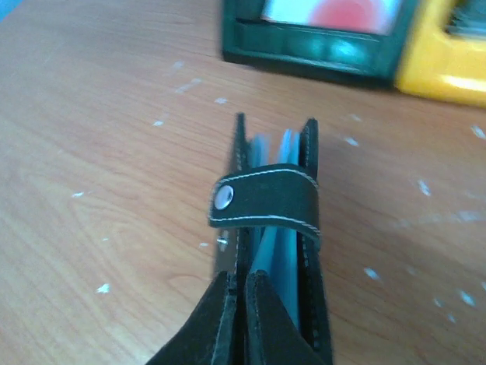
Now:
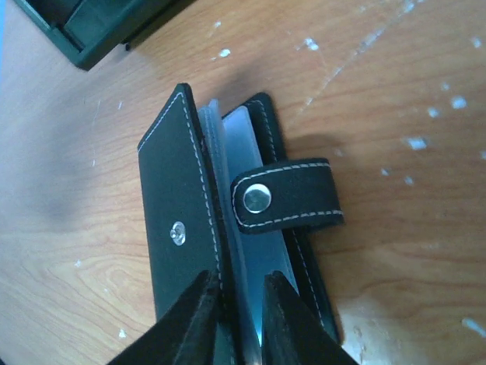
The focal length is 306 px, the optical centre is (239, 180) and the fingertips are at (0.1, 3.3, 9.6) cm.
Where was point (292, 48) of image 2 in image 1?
[408, 180]
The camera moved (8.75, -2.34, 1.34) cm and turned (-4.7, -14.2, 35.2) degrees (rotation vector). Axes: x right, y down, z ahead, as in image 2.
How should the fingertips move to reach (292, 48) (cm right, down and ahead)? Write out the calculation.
Match in image 1: (408, 180)
Lens distortion: small
With the camera's turn undone = (408, 180) rotated by (4.7, 14.2, -35.2) degrees = (476, 10)
Parallax in x = 476 - 292 = 184 px
Pixels from centre = 476 - 239 = 237 px
Depth = (focal length * move right - pixels from centre * move ahead) / parallax = (306 * 8.75 - 237 * 1.34) / 184 = (2677.5 - 317.58) / 184 = 2359.92 / 184 = 12.8 cm
Right of the camera = (x - centre x) * depth / focal length = (292 - 239) * 12.8 / 306 = 2.2 cm
Down from the camera = (y - centre y) * depth / focal length = (48 - 180) * 12.8 / 306 = -5.5 cm
From the fingertips = (right, down, depth) - fingertips = (2.2, -5.5, 12.8) - (0.1, 3.3, 9.6) = (2.1, -8.8, 3.2) cm
Is that point where the fingertips would close? no
